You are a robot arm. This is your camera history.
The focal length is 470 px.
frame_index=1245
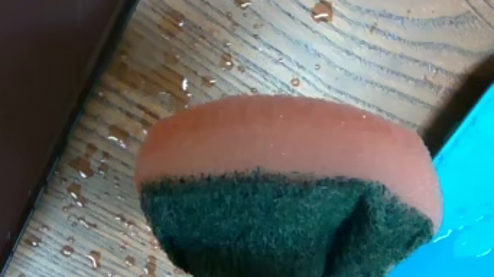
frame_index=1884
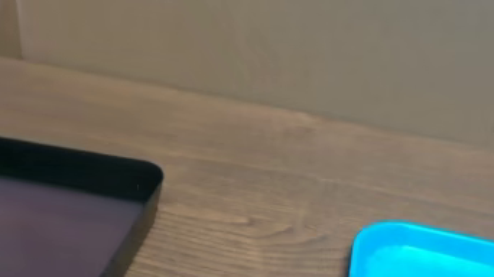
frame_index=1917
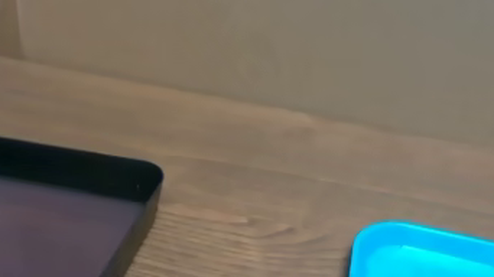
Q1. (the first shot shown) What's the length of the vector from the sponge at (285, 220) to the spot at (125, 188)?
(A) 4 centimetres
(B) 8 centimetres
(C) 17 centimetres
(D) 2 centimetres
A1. C

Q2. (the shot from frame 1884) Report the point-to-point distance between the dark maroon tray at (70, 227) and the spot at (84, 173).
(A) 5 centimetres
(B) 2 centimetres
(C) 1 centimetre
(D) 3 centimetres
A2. A

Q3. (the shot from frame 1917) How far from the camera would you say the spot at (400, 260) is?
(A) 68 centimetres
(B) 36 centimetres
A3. B

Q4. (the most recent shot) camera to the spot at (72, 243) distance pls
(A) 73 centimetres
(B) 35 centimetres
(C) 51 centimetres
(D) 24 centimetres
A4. B

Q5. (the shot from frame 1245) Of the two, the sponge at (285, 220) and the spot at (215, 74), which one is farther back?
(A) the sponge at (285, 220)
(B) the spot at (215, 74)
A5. B

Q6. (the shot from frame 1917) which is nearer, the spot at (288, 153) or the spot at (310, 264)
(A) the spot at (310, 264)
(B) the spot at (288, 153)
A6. A

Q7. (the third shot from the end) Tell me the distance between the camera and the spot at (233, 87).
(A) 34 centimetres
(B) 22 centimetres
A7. B

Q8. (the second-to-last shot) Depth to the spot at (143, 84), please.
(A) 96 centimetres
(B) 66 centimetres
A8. B

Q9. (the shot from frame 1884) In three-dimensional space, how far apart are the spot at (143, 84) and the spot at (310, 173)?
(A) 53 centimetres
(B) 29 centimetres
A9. B

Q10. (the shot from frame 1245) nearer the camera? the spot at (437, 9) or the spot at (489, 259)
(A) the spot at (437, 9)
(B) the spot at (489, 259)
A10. A

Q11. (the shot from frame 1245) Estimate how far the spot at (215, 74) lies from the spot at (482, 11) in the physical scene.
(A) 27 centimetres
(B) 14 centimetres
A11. B

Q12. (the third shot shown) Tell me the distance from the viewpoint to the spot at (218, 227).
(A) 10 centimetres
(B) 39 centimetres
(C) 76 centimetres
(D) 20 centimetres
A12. B

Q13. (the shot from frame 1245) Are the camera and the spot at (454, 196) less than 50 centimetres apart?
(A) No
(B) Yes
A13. B

